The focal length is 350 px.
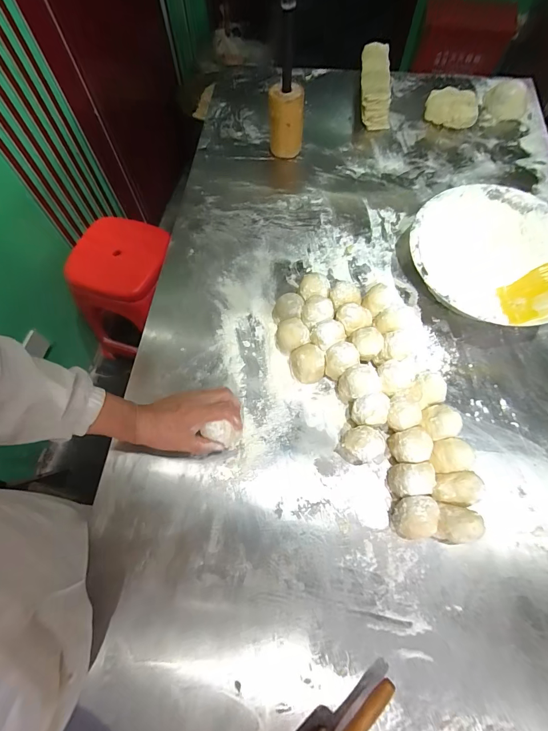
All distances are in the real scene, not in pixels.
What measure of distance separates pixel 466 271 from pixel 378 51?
2.113 ft

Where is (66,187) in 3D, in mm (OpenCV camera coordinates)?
(-667, -572, 1116)

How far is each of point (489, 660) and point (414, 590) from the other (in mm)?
113

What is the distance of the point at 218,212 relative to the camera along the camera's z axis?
729 millimetres

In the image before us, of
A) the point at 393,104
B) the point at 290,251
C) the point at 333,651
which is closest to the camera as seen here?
the point at 333,651

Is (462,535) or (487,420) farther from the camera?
(487,420)

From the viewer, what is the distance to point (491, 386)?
569 mm

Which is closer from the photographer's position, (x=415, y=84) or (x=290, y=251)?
(x=290, y=251)

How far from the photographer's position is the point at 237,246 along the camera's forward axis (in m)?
0.697

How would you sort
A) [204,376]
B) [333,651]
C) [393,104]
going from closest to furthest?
[333,651]
[204,376]
[393,104]

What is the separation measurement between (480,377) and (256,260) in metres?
0.450

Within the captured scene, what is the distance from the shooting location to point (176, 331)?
610mm

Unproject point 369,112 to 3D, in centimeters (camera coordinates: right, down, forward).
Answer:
(21.7, -57.7, 79.2)

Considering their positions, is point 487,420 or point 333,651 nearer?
point 333,651

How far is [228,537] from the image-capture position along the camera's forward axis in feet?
1.615

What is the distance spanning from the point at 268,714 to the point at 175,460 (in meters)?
0.329

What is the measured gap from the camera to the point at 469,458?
0.479 m

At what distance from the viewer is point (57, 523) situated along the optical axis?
45.0 cm

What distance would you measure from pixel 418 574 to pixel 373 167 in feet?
2.572

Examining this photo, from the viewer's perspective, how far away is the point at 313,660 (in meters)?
0.436

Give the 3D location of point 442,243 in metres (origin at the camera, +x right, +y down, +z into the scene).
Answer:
(0.292, -0.212, 0.602)

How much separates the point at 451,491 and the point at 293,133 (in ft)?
2.439

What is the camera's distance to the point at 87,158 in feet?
3.800
